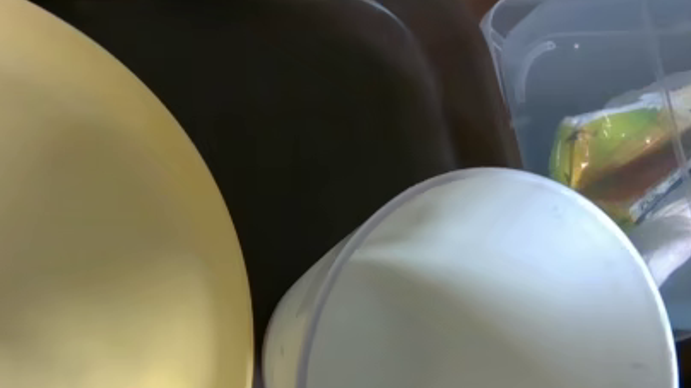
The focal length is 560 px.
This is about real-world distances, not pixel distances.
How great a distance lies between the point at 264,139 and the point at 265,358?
0.066 meters

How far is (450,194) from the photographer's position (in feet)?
0.325

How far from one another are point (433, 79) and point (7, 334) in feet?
0.499

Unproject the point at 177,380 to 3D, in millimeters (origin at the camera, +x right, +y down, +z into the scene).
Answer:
(-45, 50, 146)

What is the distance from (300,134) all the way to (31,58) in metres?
0.076

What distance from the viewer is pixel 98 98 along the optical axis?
150 mm

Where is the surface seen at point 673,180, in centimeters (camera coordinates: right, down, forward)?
(11.4, -0.5, 19.0)

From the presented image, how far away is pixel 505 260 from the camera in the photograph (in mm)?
116

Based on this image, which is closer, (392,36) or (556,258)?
(556,258)

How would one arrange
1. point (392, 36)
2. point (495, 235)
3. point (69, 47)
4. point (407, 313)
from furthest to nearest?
point (392, 36)
point (407, 313)
point (69, 47)
point (495, 235)

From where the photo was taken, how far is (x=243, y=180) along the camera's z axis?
171 millimetres

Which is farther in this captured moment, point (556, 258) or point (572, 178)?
point (572, 178)

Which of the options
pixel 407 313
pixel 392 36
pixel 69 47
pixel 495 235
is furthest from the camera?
pixel 392 36

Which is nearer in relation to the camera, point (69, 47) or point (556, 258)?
point (556, 258)

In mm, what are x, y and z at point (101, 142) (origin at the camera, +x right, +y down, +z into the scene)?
(-67, -14, 155)

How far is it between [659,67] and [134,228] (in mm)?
145

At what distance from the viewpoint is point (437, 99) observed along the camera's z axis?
0.200m

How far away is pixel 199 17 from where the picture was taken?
177 mm

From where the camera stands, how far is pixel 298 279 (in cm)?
16.9

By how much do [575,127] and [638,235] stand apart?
0.043m

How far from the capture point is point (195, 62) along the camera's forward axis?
6.83 inches

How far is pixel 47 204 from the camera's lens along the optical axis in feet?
0.493

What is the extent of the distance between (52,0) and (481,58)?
5.38 inches
